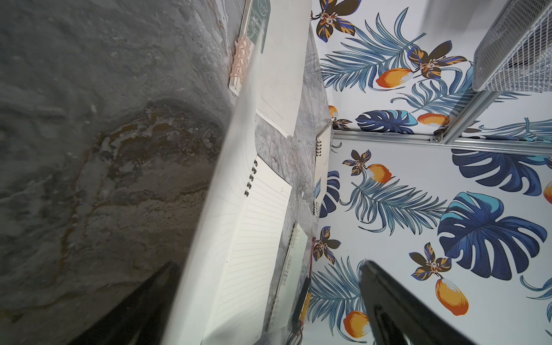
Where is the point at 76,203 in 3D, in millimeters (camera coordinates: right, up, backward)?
(-108, -21, -106)

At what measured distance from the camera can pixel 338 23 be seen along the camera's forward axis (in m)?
0.450

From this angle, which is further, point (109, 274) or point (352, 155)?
point (352, 155)

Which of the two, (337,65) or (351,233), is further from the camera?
(351,233)

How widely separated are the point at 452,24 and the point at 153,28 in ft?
1.763

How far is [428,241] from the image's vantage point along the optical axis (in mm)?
660

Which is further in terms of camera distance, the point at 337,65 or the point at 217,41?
the point at 337,65

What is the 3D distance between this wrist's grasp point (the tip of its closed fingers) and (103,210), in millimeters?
108

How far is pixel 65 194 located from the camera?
0.102 m

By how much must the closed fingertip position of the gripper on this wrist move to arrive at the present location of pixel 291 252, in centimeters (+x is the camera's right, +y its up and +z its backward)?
(4.9, -15.6, -38.3)

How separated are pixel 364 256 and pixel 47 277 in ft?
2.693

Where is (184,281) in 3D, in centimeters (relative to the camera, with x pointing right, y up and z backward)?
(-8.0, -10.2, -17.7)

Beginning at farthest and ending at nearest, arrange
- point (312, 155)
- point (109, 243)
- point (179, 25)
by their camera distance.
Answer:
point (312, 155)
point (179, 25)
point (109, 243)

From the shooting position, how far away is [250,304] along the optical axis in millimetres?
311

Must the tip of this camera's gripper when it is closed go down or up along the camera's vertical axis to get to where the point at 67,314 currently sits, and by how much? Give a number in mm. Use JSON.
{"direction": "down", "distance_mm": 30}

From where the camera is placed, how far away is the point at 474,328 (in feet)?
1.835

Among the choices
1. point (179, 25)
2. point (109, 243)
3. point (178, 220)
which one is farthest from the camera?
point (178, 220)

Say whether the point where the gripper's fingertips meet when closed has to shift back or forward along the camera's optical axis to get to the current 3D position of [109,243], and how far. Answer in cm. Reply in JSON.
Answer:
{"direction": "forward", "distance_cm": 2.8}

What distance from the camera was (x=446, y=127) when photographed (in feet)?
2.200

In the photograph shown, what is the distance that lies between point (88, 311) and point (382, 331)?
16.3cm

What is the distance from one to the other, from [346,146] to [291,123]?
0.591 meters

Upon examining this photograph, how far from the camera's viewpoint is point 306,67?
16.47 inches

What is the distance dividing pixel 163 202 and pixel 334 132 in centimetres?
86.0

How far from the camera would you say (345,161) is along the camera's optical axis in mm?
861

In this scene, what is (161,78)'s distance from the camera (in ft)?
0.459

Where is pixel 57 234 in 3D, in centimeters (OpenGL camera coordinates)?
(-11.3, -3.5, -10.1)

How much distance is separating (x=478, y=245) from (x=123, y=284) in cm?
90.9
